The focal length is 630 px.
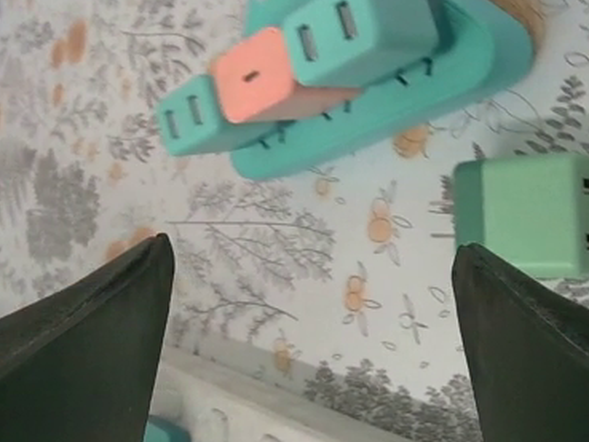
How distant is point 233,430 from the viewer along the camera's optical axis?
313 mm

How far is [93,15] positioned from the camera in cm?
51.6

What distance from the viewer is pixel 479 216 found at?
0.21m

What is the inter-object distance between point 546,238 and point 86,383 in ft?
0.50

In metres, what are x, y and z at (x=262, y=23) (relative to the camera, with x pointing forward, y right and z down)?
(0.282, -0.014, -0.090)

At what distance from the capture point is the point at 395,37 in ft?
0.63

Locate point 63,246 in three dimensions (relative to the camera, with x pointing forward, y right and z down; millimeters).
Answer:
(547, -197, 21)

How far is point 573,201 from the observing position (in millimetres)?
193

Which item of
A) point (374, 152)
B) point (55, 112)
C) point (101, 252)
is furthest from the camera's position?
point (55, 112)

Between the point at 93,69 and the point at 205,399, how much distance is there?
1.006 feet

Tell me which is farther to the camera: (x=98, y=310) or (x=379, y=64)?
(x=379, y=64)

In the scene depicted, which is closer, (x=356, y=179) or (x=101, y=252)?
(x=356, y=179)

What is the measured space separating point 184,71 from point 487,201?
256 mm

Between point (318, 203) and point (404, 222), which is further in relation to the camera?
point (318, 203)

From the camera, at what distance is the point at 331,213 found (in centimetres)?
30.7

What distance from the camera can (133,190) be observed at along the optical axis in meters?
0.46

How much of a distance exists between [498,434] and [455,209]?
11.9 cm

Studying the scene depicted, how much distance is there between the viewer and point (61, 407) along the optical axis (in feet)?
0.30

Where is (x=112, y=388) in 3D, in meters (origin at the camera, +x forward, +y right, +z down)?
(0.111, -0.031, 0.028)

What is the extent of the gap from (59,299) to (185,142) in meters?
0.16

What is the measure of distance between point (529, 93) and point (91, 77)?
38.9cm

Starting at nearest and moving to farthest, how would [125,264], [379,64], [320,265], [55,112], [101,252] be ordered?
[125,264] → [379,64] → [320,265] → [101,252] → [55,112]

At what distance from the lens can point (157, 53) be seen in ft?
1.43
